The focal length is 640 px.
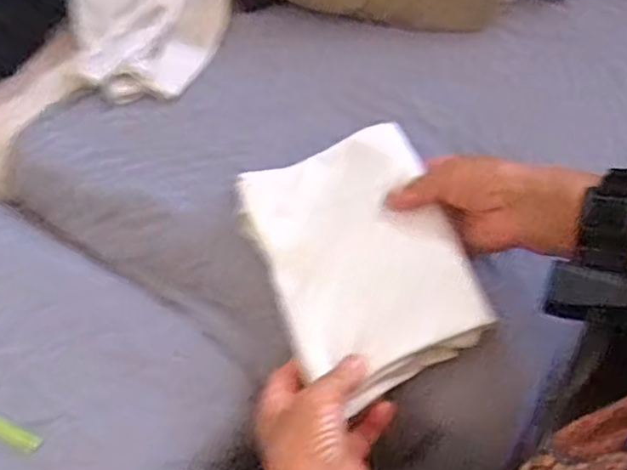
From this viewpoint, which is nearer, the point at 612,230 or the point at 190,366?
the point at 612,230

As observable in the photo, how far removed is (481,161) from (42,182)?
38.8 centimetres

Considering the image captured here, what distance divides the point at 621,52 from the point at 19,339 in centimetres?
61.2

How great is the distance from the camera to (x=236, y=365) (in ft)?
1.60

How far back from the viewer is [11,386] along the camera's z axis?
0.49 m

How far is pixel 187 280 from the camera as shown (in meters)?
0.53

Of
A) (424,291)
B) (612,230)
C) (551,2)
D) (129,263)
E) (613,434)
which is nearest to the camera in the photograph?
(613,434)

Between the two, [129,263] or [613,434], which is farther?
[129,263]

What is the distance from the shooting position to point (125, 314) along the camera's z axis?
20.40 inches

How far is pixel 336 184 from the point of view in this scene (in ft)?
1.67

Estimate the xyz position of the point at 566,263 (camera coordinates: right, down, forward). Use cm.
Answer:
(16.8, 1.9, 41.3)

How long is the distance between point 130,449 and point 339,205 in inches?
9.23

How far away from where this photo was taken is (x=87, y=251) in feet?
1.88

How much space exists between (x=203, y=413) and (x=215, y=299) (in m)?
0.09

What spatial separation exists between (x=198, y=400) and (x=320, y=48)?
14.27 inches

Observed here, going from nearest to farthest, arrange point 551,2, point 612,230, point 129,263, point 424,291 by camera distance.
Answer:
point 612,230 < point 424,291 < point 129,263 < point 551,2

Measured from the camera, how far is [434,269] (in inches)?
18.12

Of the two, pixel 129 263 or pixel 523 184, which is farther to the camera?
pixel 129 263

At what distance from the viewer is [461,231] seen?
46.3cm

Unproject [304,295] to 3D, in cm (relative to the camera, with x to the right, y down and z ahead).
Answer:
(-0.6, 4.5, 47.6)

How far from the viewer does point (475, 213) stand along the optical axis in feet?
1.49

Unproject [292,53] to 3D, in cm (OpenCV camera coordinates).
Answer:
(-2.0, -17.8, 64.3)

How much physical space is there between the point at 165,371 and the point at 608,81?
0.50 m
